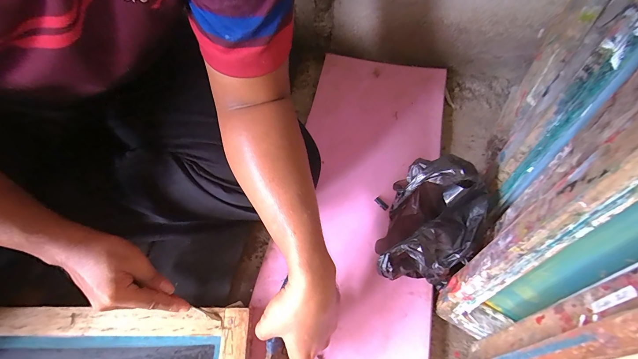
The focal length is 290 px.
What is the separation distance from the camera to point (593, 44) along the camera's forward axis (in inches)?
10.89

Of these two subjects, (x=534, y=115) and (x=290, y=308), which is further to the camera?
(x=534, y=115)

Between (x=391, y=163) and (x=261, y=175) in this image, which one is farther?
(x=391, y=163)

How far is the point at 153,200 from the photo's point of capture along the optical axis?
46.3cm

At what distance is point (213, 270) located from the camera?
0.47 metres

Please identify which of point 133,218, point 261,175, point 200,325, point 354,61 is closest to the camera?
point 261,175

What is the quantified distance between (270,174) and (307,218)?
0.07 metres

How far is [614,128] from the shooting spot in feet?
0.79

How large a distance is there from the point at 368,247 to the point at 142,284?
1.073 feet

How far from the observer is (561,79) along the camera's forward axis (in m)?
0.32

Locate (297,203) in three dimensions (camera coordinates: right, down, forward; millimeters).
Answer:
(-25, 28, 329)

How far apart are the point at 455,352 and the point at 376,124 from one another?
407 millimetres

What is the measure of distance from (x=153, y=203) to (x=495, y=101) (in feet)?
2.29

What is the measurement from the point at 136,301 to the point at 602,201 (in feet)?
1.60

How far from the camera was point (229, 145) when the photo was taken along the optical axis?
353 millimetres

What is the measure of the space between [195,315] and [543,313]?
0.43 metres

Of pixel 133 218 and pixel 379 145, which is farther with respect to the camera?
pixel 379 145

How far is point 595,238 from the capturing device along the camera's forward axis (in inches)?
12.05

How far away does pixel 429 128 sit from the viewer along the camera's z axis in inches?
21.86

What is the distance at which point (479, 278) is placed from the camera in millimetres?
347

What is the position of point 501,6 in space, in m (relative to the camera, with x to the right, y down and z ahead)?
(0.317, -0.300, 0.496)

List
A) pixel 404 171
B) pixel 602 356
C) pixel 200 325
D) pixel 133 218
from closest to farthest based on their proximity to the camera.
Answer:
1. pixel 602 356
2. pixel 200 325
3. pixel 133 218
4. pixel 404 171

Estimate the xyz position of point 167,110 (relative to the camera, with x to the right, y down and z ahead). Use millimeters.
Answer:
(-221, -100, 416)
